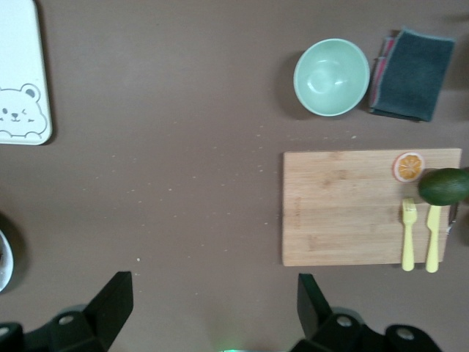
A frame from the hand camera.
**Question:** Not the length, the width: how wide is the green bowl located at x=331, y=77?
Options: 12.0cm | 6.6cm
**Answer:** 12.0cm

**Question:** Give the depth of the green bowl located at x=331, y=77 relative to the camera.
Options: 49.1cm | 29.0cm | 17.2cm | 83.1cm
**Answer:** 49.1cm

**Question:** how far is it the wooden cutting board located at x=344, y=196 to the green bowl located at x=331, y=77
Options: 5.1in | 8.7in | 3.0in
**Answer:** 8.7in

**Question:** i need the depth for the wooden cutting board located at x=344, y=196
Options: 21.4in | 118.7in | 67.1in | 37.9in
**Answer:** 21.4in

